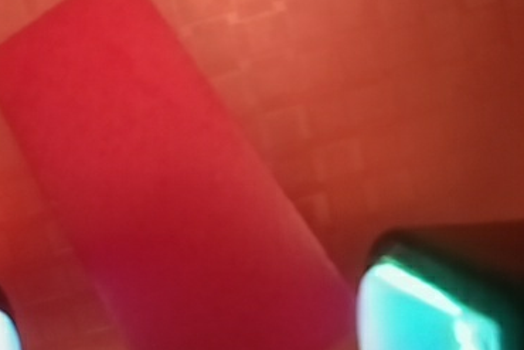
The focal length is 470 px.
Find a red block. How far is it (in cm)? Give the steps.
Location: (224, 295)
Opposite edges: (78, 253), (245, 141)
Span in pixels = sqrt((245 - 78)**2 + (253 - 141)**2) = 201 px
Actual span ~ 3.2 cm
Depth = focal length * actual span / span in pixels = 470 * 3.2 / 201 = 7.5 cm
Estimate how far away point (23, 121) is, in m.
0.075
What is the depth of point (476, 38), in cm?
8.9
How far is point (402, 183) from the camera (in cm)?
9.0
